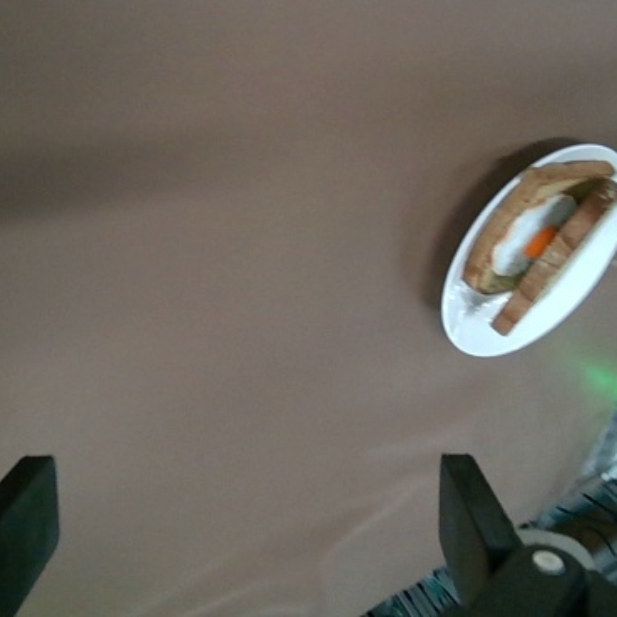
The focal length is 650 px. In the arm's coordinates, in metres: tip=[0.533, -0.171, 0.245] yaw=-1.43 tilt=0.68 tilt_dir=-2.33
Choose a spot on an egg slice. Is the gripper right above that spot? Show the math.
Egg slice: at (547, 214)
Going straight down, the gripper lands at: (62, 113)
Error right in the picture ~ 0.349 m
Error up in the picture ~ -0.155 m
Picture right, in the arm's axes = (cos(yaw), sin(yaw)) = (cos(-1.43), sin(-1.43)) = (0.140, -0.990)
Picture up, in the arm's axes = (-sin(yaw), cos(yaw)) = (0.990, 0.140)
Move = error right * picture right + error up * picture up = 0.349 * (0.140, -0.990) + (-0.155) * (0.990, 0.140) = (-0.105, -0.367) m
New position = tip + move = (0.533, -0.171) + (-0.105, -0.367) = (0.428, -0.538) m
Length of the move = sqrt((-0.105)**2 + (-0.367)**2) = 0.382 m
Lined up (within 0.02 m)? 0.382 >= 0.02, so no
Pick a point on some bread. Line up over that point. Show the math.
Bread: at (540, 275)
Going straight down, the gripper lands at: (62, 113)
Error right in the picture ~ 0.323 m
Error up in the picture ~ -0.188 m
Picture right, in the arm's axes = (cos(yaw), sin(yaw)) = (cos(-1.43), sin(-1.43)) = (0.140, -0.990)
Picture up, in the arm's axes = (-sin(yaw), cos(yaw)) = (0.990, 0.140)
Move = error right * picture right + error up * picture up = 0.323 * (0.140, -0.990) + (-0.188) * (0.990, 0.140) = (-0.141, -0.346) m
New position = tip + move = (0.533, -0.171) + (-0.141, -0.346) = (0.392, -0.517) m
Length of the move = sqrt((-0.141)**2 + (-0.346)**2) = 0.374 m
Lined up already (within 0.02 m)? 0.374 >= 0.02, so no
